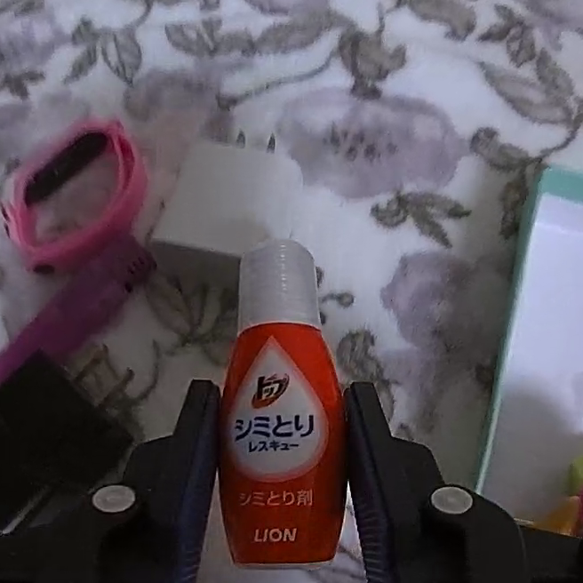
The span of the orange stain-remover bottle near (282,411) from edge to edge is 0.025 m.
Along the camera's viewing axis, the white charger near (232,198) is 0.177 m out.
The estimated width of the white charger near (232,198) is 0.042 m.
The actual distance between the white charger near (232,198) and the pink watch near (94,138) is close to 0.076 m.
